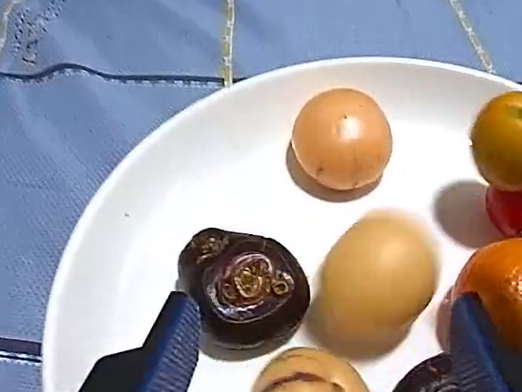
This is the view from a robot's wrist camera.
Coming at the dark purple fruit at (244, 288) from the same side as the plain yellow fruit at (376, 286): is that the right or left in the camera image?
Options: left | right
-> right
If the arm picks up the dark purple fruit at (244, 288) and sets it down on the plain yellow fruit at (376, 286), is its sideways motion in the image leftward?
Options: yes | no
-> no
